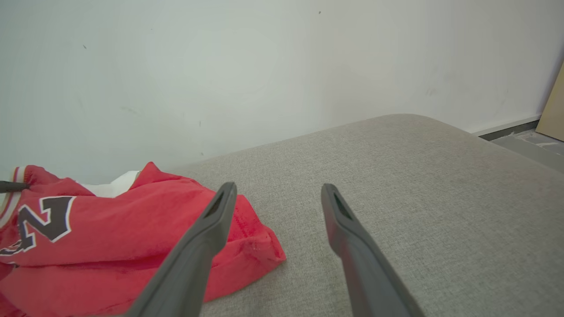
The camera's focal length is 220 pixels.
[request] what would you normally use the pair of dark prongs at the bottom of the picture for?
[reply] gripping and picking things up
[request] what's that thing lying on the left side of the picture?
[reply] it's a red piece of clothing with black and white lettering on it.
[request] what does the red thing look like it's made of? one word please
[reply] fabric
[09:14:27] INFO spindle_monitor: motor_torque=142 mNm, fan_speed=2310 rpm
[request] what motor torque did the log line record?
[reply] the log line recorded a motor torque of 142 mNm.
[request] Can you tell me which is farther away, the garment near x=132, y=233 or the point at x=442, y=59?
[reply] the point at x=442, y=59
